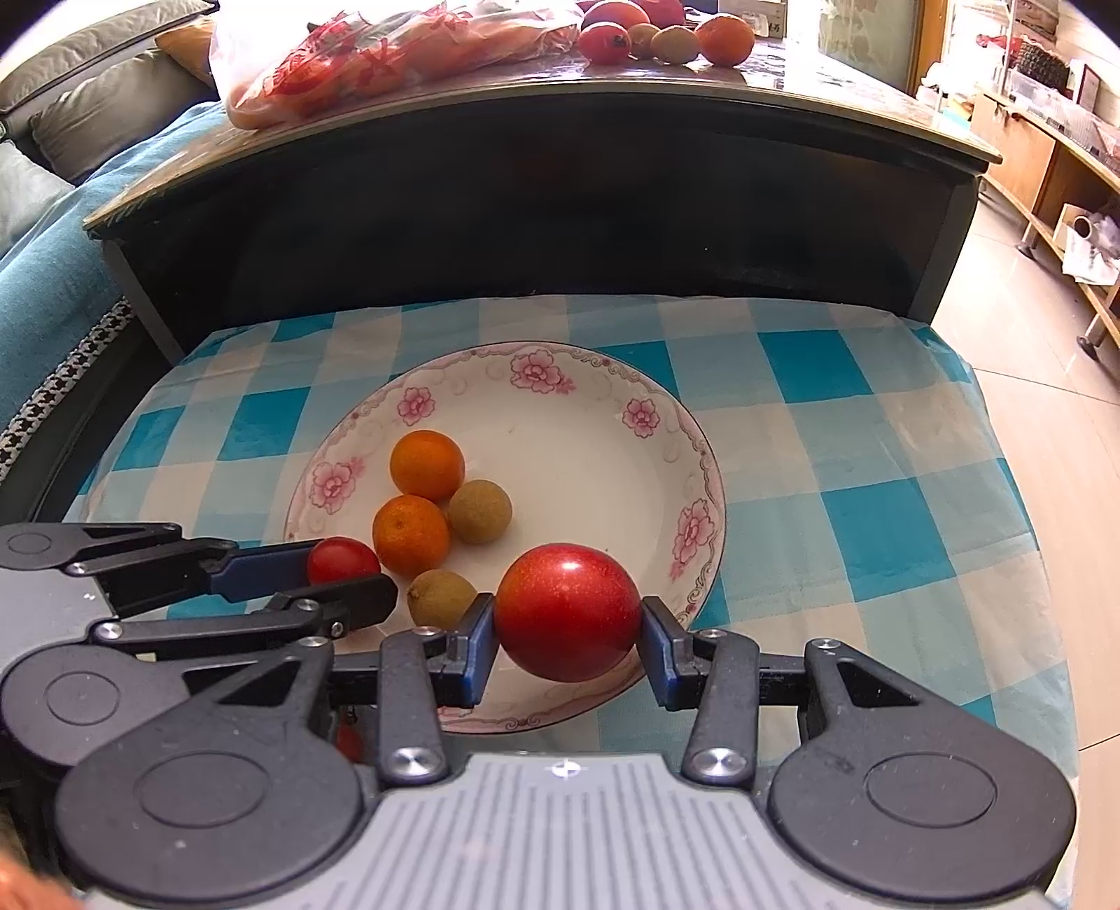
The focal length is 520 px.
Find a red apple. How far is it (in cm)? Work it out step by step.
Position in the image: (565, 605)
Endpoints: (495, 612), (640, 612)
Size in the image = 640 - 495 = 145 px
Actual size ≈ 3.6 cm
Depth = focal length * actual size / size in the image = 520 * 3.6 / 145 = 12.9 cm
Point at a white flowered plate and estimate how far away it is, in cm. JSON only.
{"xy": [600, 459], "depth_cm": 23.6}
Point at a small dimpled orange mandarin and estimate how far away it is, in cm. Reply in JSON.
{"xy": [425, 463], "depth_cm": 21.5}
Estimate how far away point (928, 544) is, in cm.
19.6
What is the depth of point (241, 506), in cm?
25.2
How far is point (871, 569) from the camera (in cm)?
19.6
